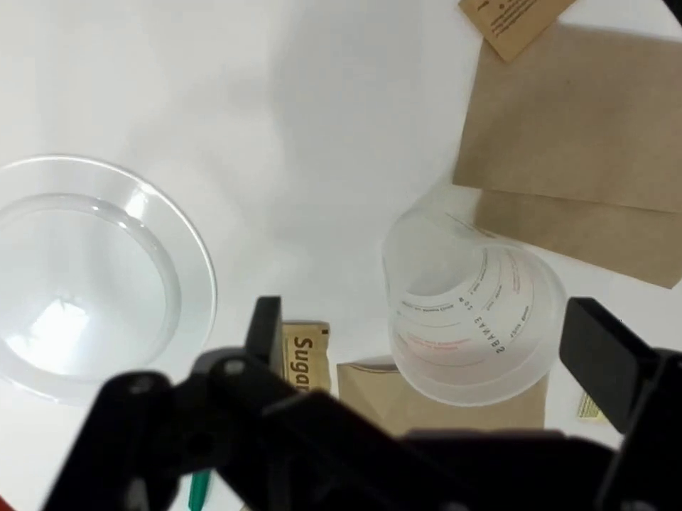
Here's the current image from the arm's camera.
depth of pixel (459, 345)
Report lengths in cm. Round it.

Approximately 37 cm

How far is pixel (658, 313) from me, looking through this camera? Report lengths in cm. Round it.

Approximately 41 cm

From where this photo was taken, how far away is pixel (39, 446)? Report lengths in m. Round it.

Approximately 0.39 m

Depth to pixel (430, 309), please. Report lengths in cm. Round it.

Approximately 38 cm

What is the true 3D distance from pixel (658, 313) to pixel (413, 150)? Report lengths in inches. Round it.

Approximately 9 in

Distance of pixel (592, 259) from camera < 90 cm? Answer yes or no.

Yes

